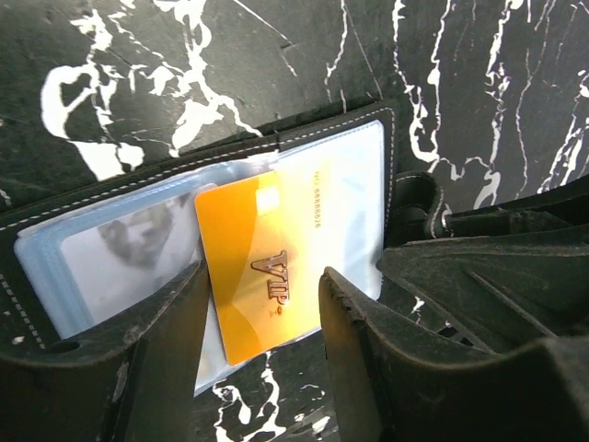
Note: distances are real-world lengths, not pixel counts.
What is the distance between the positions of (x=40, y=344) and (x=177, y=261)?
0.176ft

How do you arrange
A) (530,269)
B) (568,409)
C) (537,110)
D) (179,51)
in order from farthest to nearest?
(537,110)
(530,269)
(179,51)
(568,409)

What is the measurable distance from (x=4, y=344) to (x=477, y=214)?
19.5 cm

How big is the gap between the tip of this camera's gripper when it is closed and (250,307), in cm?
2.1

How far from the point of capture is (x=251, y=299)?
0.525ft

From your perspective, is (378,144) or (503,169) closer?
(378,144)

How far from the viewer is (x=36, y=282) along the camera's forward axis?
11.2 centimetres

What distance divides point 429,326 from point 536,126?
5.46 inches

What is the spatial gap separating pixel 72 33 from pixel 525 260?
16.8 centimetres

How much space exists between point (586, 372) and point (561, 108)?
0.875 feet

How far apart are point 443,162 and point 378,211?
2.22 inches

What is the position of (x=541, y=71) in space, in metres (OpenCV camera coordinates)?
(0.133, -0.081, 0.223)

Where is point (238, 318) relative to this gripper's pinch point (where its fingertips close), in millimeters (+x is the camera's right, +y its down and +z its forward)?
(-10, 20, 12)

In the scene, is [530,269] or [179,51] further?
[530,269]

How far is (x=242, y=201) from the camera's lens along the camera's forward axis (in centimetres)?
13.8

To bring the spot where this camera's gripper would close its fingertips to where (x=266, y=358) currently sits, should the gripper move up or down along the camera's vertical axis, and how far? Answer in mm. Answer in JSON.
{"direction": "down", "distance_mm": 50}

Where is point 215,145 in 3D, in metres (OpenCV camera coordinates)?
(-0.028, -0.027, 0.138)

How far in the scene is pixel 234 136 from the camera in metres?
0.141

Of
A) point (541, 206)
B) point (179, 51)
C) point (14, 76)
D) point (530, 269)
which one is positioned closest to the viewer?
point (14, 76)

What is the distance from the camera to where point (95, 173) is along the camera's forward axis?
12.0cm

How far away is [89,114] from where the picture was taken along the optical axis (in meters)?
0.113

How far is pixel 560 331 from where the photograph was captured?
0.154 meters

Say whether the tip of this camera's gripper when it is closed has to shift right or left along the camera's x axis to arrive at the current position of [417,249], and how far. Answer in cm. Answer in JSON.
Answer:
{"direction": "right", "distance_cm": 6.5}

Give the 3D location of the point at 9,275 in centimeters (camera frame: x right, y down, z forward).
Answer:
(-8.5, 1.6, 11.2)

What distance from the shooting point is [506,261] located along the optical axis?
0.519 ft

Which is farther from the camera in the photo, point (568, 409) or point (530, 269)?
point (530, 269)

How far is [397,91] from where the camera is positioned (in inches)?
6.82
